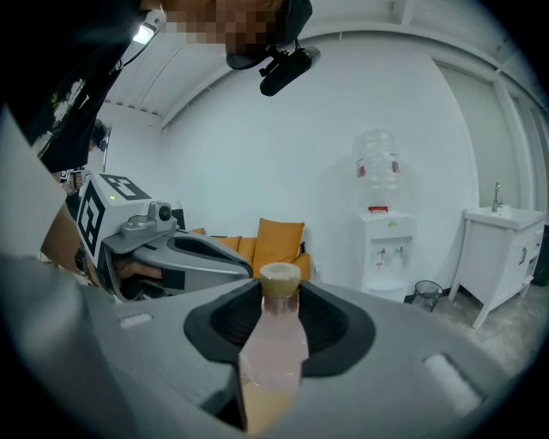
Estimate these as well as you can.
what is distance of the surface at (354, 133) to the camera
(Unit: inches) 32.3 in
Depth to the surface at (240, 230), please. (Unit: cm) 138.1 cm
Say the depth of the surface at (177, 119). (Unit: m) 1.775 m
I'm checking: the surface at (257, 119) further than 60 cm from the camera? Yes
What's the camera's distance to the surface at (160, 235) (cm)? 12.3 cm
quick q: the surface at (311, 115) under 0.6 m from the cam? No
